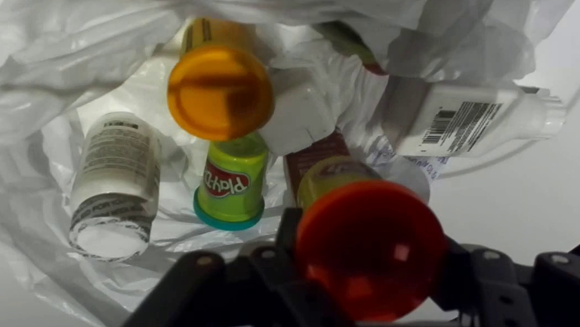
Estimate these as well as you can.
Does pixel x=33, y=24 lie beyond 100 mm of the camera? yes
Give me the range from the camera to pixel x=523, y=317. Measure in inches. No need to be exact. 4 in
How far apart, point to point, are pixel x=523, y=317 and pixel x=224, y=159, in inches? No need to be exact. 7 in
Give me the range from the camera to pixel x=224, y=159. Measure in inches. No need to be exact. 10 in
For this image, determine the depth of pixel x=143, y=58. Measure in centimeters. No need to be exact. 18 cm
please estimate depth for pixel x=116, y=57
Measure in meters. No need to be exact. 0.17 m
